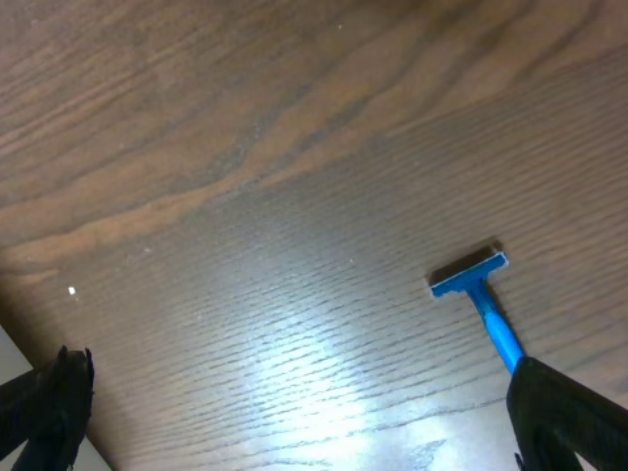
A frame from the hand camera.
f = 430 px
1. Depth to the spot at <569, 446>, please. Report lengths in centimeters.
7.8
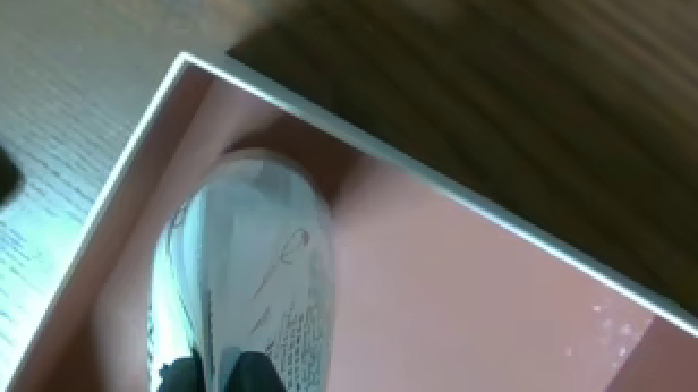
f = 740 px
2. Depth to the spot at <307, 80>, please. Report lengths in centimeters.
27.8
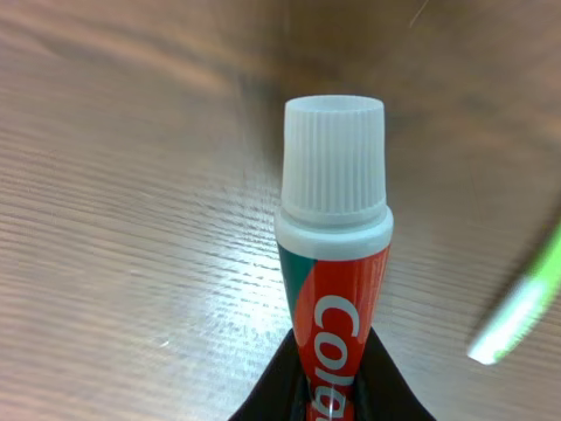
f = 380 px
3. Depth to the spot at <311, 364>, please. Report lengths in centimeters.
6.9
